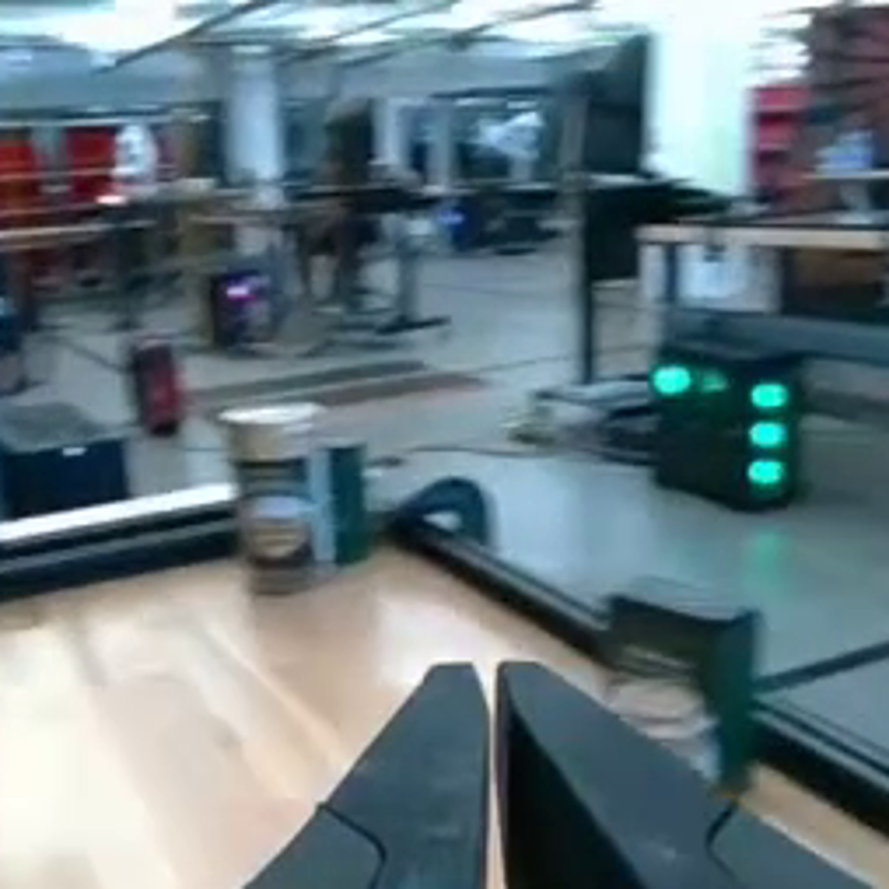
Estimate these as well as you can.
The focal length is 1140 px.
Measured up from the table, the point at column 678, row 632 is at 7 centimetres.
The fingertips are 20 centimetres off the table.
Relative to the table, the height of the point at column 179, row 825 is 0 centimetres.
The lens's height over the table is 25 centimetres.
